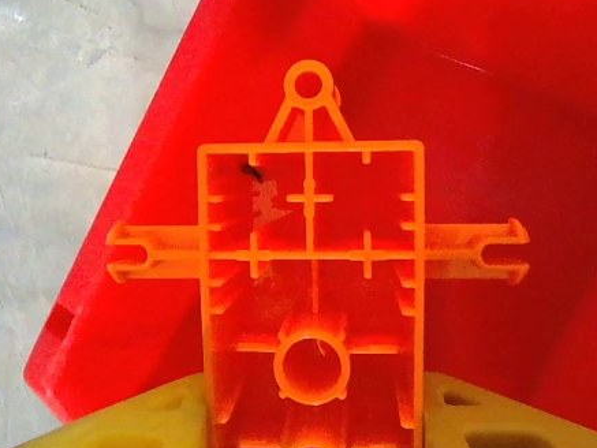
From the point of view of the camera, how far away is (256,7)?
0.124 metres

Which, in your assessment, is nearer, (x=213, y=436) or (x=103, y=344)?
(x=213, y=436)

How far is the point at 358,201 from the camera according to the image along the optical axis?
0.247 ft

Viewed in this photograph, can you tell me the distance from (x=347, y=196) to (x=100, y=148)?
0.175 m

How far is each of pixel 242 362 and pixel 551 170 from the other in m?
0.126

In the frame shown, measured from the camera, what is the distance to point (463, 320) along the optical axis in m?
0.169

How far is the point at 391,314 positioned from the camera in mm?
76

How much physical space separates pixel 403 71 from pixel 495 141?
0.038m

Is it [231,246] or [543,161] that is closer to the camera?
[231,246]

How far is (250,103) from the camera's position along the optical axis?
5.50 inches

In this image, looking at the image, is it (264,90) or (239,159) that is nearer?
(239,159)

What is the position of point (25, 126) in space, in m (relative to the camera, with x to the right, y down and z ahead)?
(-0.122, -0.044, 0.238)

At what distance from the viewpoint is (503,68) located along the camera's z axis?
0.158 m

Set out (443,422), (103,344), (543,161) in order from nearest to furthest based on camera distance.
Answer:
(443,422), (103,344), (543,161)

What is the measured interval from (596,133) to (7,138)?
0.773 ft

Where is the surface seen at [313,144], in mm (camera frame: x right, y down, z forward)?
(2, -11, 72)

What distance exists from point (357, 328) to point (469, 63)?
0.122 metres

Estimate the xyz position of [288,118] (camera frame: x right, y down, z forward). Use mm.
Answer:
(-1, -16, 78)

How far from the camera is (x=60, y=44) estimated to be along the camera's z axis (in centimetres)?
23.6

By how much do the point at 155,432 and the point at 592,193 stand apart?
14.3 centimetres

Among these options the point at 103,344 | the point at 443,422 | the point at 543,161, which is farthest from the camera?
the point at 543,161

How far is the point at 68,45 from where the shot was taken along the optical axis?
23.4cm

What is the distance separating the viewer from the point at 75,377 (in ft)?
0.433
